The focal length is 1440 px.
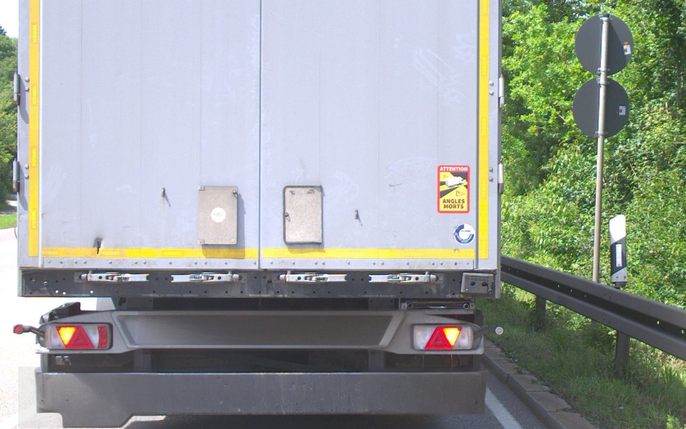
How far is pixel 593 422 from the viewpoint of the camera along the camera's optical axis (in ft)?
30.4

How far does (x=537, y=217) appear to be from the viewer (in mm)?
27138

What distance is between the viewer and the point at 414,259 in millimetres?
7547

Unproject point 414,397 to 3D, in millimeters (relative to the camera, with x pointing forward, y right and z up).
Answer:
(7666, 380, -964)

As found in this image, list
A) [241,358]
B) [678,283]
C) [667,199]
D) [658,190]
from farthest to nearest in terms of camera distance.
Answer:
[658,190], [667,199], [678,283], [241,358]

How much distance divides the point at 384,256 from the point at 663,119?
1400 cm

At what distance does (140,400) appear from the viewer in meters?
7.63

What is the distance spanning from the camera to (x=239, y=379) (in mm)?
8826

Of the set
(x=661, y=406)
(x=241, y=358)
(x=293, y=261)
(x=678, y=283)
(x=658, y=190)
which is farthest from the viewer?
(x=658, y=190)

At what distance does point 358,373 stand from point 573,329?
6.59 metres

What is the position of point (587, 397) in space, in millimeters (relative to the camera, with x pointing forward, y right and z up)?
(10150, 1721, -1282)

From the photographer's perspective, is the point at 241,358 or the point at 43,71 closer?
the point at 43,71

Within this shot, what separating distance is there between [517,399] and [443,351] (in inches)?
136

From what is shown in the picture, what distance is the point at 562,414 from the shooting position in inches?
379

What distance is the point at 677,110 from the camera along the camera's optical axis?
20765 mm

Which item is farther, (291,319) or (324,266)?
(291,319)

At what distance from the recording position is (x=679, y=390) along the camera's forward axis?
10.6 m

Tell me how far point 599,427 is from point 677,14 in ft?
29.3

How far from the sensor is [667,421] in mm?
8936

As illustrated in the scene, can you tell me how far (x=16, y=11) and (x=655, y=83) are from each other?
16.3 m

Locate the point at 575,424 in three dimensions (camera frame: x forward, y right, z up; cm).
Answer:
(914, 148, -132)

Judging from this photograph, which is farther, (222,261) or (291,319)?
(291,319)

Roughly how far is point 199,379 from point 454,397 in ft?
5.61
